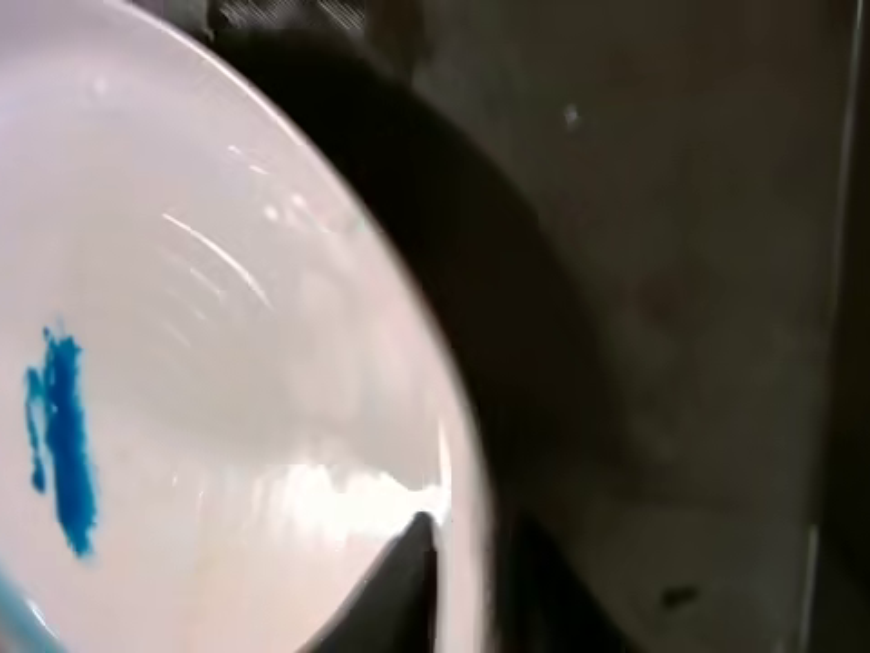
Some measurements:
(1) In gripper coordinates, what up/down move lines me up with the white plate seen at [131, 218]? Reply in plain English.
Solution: Move the gripper 43mm up.
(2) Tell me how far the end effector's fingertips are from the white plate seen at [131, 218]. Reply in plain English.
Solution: Close to 87mm.
